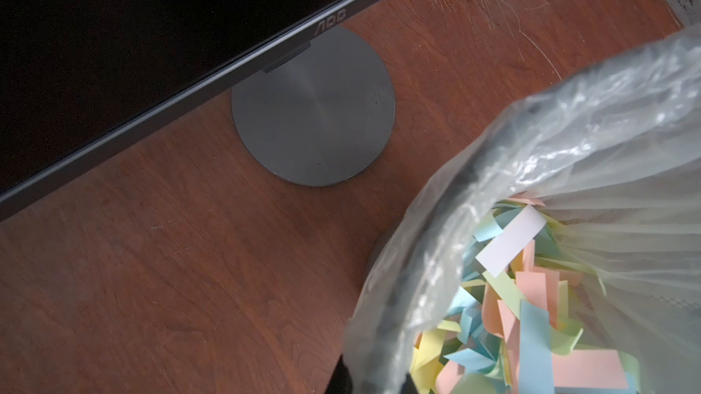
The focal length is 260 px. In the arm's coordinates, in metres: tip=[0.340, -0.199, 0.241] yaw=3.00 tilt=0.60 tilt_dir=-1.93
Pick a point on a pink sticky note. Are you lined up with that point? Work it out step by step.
Pink sticky note: pixel (588, 368)
Going straight down, the gripper lands at: (374, 354)
Offset right in the picture ≈ 0.134 m
Offset up in the picture ≈ -0.034 m
Picture right, in the arm's axes = (cos(yaw), sin(yaw)) = (cos(3.00), sin(3.00)) = (-0.990, 0.141)
Picture up, in the arm's axes = (-sin(yaw), cos(yaw)) = (-0.141, -0.990)
Move = offset right × picture right + offset up × picture up = 0.134 × (-0.990, 0.141) + (-0.034) × (-0.141, -0.990) = (-0.128, 0.053) m
New position = tip + move = (0.340, -0.199) + (-0.128, 0.053) = (0.212, -0.146) m
Length of the move = √((-0.128)² + 0.053²) = 0.139 m
Lined up (within 0.02 m)? 0.139 ≥ 0.02, so no
